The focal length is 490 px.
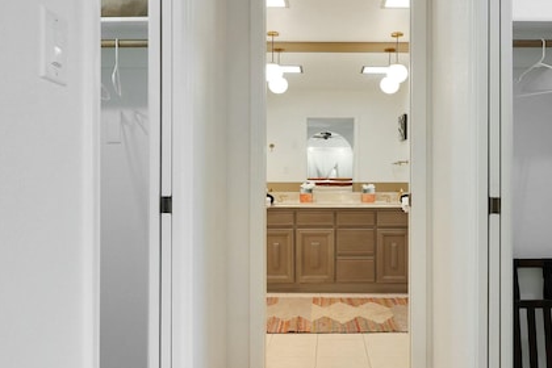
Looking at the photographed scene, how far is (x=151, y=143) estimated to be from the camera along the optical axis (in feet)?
6.22

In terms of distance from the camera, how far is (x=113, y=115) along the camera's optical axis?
9.37 feet

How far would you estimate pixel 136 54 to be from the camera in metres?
2.89

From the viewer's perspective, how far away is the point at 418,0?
8.87 feet

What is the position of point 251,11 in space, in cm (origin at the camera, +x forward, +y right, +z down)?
(280, -13, -96)

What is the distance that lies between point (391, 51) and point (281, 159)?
80.1 inches

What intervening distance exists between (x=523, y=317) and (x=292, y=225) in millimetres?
2854

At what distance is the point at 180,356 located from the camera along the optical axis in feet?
6.20

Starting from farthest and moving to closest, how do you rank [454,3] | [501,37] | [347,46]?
[347,46] → [454,3] → [501,37]

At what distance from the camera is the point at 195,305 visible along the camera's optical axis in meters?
2.01

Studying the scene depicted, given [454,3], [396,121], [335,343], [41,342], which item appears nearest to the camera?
[41,342]

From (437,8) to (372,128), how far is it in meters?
3.55

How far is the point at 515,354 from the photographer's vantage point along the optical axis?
240 cm

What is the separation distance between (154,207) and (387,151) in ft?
14.9

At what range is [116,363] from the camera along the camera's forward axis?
2.85m

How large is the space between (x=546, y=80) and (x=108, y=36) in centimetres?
238

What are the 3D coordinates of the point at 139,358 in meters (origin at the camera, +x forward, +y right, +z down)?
(2.83, -0.75, 0.97)

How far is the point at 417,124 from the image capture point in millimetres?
2698

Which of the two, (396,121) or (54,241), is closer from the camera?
(54,241)

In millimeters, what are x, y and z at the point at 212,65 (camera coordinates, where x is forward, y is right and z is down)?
(2372, -292, -557)

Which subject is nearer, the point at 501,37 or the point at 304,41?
the point at 501,37

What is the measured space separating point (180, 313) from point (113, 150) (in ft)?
4.30
